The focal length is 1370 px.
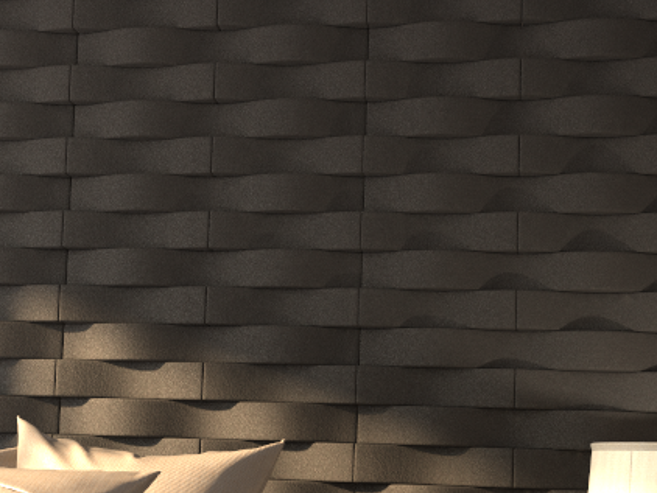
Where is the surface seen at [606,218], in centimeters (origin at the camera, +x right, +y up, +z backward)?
(70, 7, -349)

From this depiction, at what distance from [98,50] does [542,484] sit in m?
1.65

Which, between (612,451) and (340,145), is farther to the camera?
(340,145)

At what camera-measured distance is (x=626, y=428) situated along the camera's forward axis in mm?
3364

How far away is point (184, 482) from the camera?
289 cm

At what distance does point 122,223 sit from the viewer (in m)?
3.67

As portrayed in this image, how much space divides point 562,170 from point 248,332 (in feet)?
2.97

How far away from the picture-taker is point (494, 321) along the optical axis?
345 cm

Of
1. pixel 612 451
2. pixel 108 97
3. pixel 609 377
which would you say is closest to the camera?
pixel 612 451

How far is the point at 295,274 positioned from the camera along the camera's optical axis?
3539 millimetres

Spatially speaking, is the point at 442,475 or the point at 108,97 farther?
the point at 108,97

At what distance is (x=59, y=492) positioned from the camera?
8.74ft

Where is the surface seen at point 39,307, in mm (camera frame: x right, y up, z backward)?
(-769, -163, -3635)

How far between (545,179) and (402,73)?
464 mm

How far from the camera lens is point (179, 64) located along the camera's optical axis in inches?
146

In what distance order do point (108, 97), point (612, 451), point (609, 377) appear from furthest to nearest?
point (108, 97) → point (609, 377) → point (612, 451)

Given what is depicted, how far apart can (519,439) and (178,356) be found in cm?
91

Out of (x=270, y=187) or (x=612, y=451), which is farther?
(x=270, y=187)

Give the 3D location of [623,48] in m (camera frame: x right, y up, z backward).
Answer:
(0.75, 0.50, -3.52)

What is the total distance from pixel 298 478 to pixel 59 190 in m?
1.02

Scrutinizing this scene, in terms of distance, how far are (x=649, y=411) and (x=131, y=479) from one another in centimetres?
135

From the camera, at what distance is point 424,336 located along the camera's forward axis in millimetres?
3464

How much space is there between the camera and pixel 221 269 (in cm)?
361
